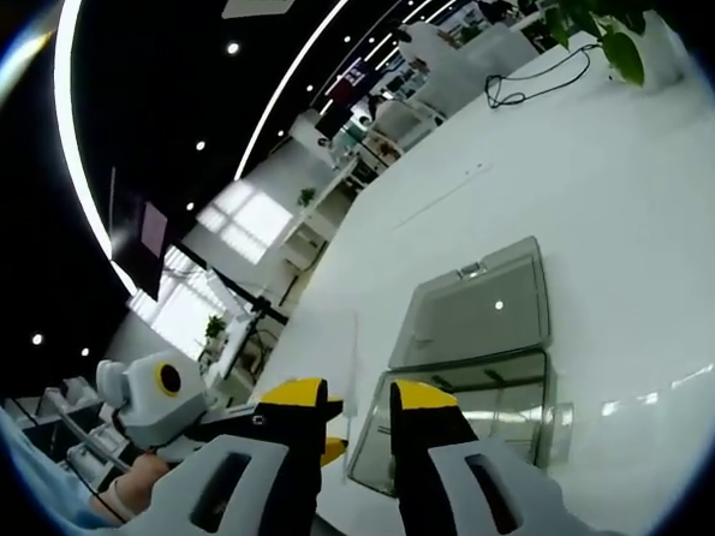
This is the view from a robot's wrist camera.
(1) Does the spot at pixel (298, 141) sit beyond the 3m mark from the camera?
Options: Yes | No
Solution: Yes
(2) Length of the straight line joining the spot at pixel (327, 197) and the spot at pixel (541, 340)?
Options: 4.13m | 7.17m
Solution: 4.13m
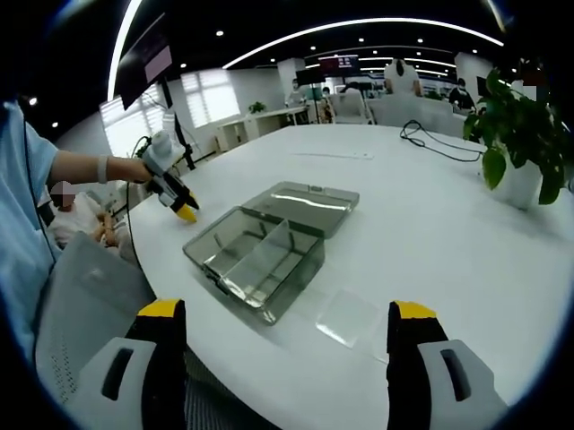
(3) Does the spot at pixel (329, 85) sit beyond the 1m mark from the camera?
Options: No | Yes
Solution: Yes
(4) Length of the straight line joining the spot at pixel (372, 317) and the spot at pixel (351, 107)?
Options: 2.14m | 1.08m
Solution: 2.14m
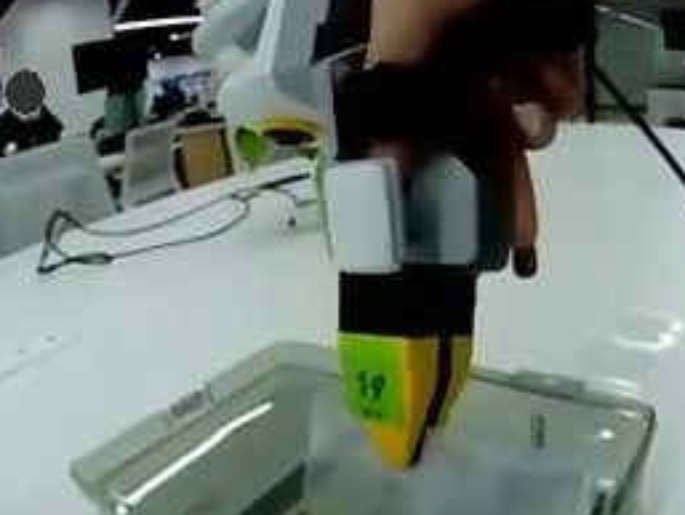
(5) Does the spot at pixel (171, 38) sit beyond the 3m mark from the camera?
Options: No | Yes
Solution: Yes
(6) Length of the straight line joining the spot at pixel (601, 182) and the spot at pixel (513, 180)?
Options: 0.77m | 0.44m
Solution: 0.77m
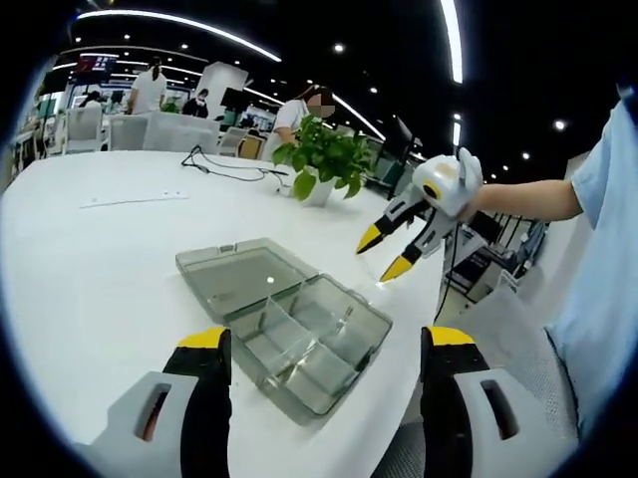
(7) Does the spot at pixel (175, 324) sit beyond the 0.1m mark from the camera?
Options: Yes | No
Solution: Yes
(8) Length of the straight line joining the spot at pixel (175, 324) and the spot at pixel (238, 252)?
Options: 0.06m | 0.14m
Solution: 0.14m
